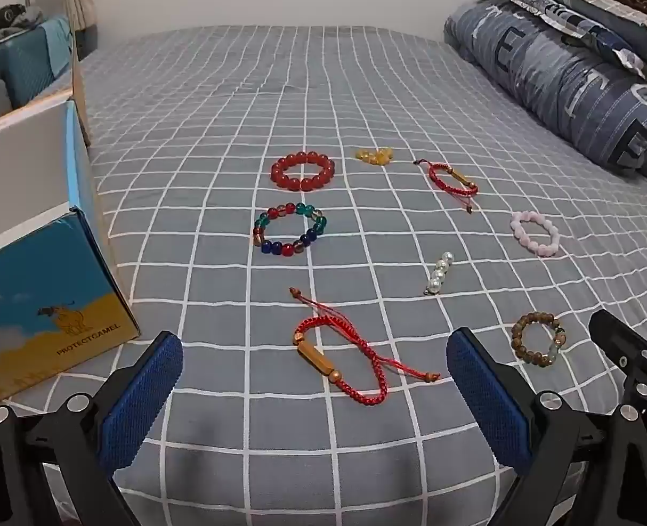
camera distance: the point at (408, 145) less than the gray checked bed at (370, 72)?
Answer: Yes
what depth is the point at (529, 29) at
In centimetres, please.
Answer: 61.0 cm.
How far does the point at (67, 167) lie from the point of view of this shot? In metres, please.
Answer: Roughly 0.148 m.
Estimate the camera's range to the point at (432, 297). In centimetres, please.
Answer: Somewhere near 24.9 cm.
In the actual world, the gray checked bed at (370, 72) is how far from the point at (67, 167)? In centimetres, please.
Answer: Roughly 80.4 cm in a straight line.
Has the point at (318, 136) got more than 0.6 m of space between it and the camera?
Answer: No
